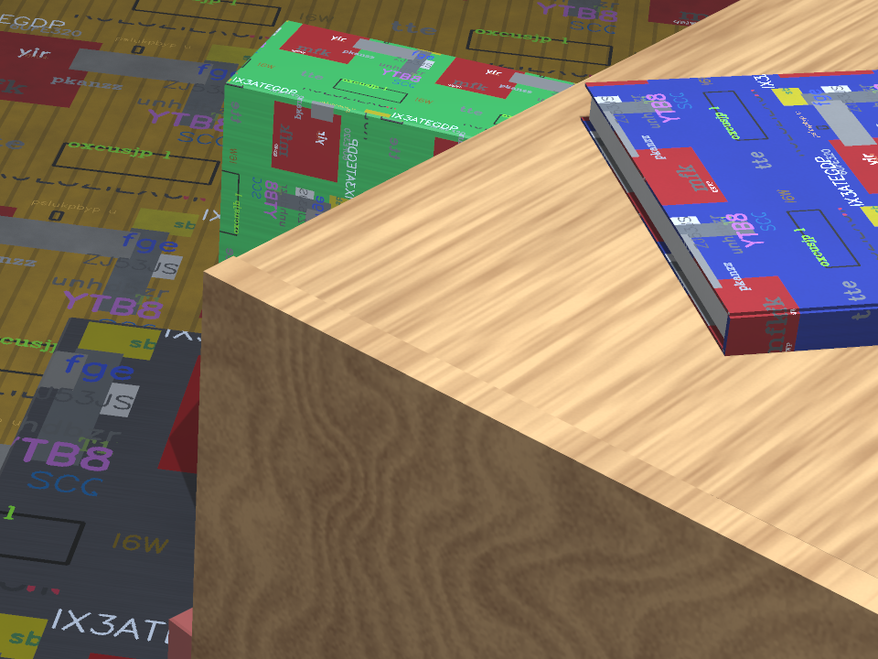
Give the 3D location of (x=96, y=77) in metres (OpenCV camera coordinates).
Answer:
(-0.370, -0.272, 2.887)

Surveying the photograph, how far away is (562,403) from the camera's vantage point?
654 mm

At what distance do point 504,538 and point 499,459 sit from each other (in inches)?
0.87

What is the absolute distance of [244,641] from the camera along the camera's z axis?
2.434 feet

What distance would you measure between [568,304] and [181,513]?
0.496 m

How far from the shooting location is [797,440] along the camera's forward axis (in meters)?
0.648

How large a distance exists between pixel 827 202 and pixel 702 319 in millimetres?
60

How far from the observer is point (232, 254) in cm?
106.6

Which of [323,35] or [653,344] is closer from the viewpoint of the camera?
[653,344]

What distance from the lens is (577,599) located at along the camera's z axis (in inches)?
25.58

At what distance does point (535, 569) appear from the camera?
2.150 ft

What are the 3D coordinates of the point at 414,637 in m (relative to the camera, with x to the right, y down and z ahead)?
(-0.006, 0.080, 0.694)

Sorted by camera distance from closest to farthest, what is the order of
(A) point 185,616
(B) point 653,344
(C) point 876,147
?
(B) point 653,344 < (C) point 876,147 < (A) point 185,616

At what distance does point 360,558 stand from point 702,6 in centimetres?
252.4

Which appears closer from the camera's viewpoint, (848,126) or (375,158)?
(848,126)

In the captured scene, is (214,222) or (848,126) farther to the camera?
(214,222)

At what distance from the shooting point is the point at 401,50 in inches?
41.84

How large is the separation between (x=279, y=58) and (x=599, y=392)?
42.1 cm

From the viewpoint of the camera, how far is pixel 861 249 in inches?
27.78

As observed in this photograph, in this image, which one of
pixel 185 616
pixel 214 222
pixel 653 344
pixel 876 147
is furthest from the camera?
pixel 214 222

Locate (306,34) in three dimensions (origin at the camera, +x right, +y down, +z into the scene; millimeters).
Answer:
(-53, -118, 1069)

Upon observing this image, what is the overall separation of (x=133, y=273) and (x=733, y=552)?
196.8 cm

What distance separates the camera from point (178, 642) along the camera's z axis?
3.312 ft
